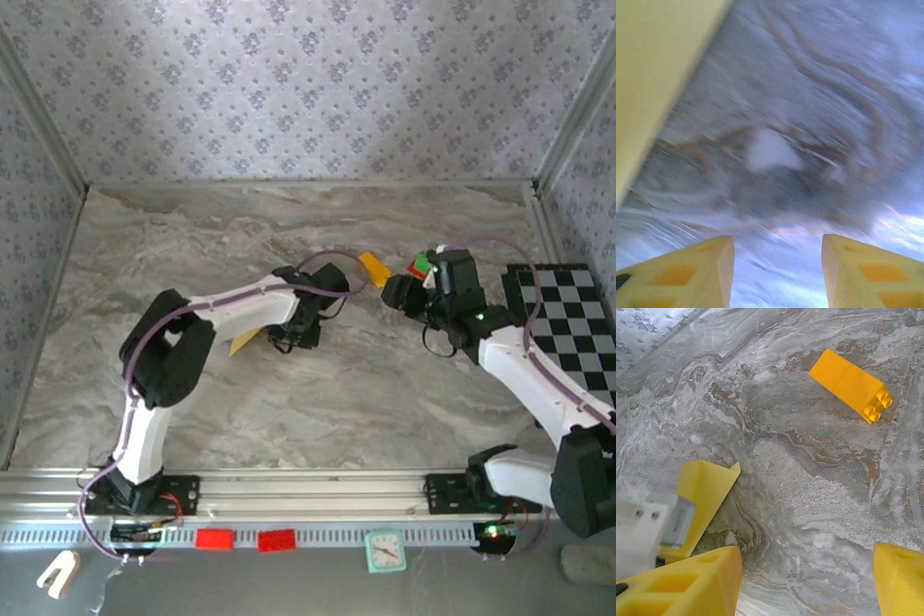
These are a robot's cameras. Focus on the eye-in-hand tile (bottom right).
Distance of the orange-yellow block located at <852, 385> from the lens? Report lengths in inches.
8.9 in

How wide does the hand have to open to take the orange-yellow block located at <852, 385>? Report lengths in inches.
1.2 in

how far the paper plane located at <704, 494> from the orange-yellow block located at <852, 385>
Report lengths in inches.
9.4 in

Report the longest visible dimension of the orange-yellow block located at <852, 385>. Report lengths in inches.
3.2 in

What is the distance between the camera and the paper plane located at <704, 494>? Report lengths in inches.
13.3 in

